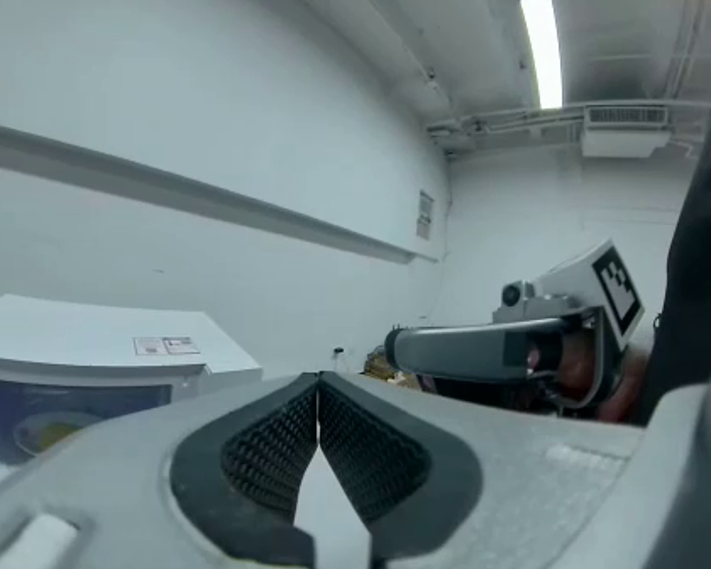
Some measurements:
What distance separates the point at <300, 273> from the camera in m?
1.89
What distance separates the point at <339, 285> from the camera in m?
2.26
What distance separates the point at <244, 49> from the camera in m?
1.04
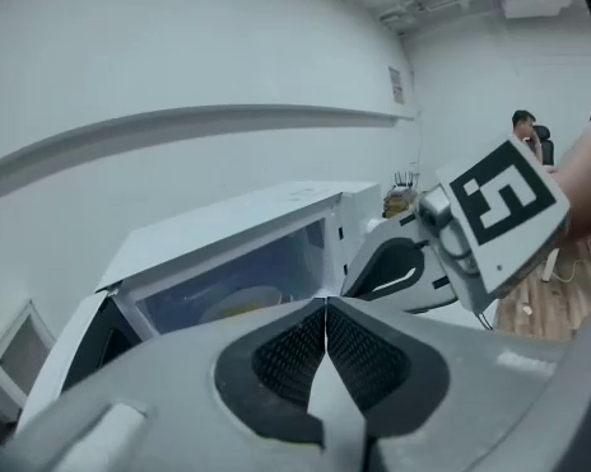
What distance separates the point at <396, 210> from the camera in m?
2.46
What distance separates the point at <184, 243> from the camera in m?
0.23
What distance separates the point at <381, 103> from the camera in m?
1.94
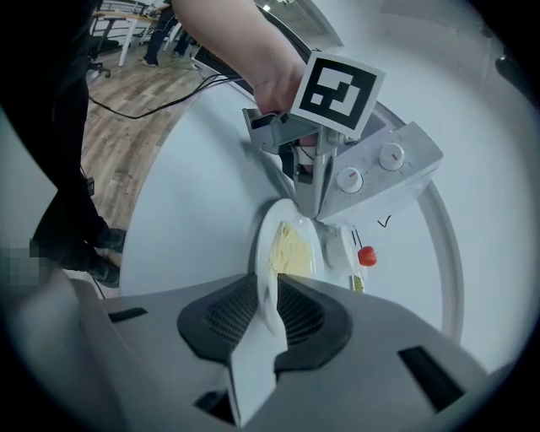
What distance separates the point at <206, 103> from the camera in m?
0.17
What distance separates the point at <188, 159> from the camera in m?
0.11
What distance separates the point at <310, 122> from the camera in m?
0.10
